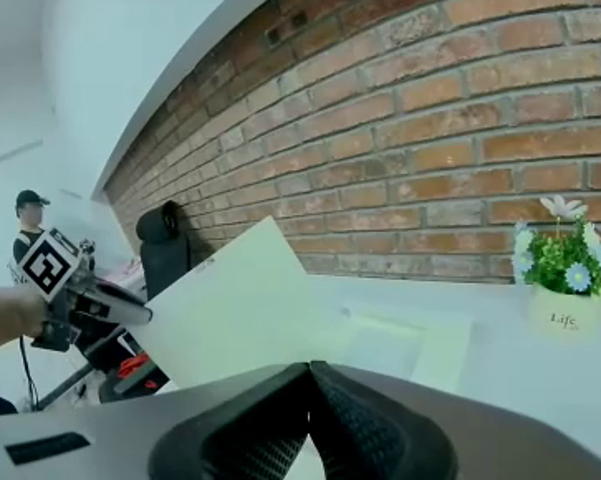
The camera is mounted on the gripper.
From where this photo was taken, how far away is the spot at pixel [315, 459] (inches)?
11.1
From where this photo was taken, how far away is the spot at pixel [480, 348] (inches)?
13.1
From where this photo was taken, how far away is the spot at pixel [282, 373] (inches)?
3.8
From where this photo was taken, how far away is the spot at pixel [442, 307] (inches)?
17.9
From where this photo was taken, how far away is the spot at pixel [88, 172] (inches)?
58.3
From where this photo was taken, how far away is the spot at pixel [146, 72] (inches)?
22.8
